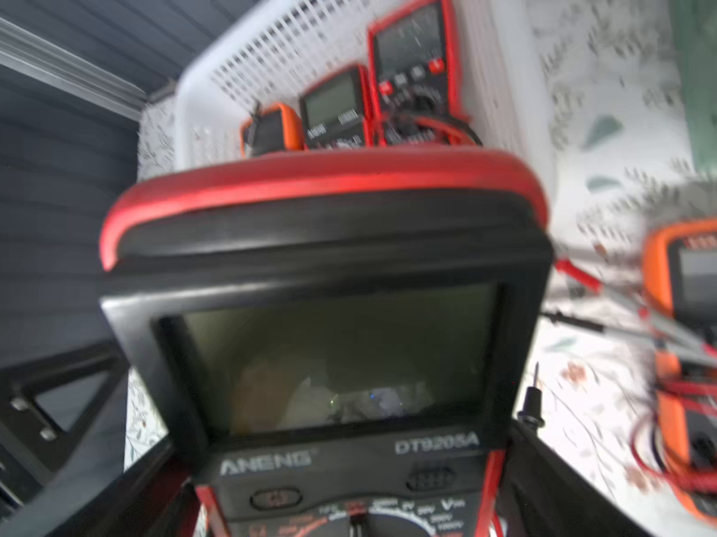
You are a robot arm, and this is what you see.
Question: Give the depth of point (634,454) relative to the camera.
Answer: It's about 9.1 inches away.

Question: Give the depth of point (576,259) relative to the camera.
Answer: It's about 10.0 inches away.

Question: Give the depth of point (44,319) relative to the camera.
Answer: It's about 19.2 inches away.

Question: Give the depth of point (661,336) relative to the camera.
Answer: It's about 7.7 inches away.

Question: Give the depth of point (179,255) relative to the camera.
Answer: It's about 2.2 inches away.

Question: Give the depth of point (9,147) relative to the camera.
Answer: It's about 18.1 inches away.

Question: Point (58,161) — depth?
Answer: About 20.0 inches from the camera.

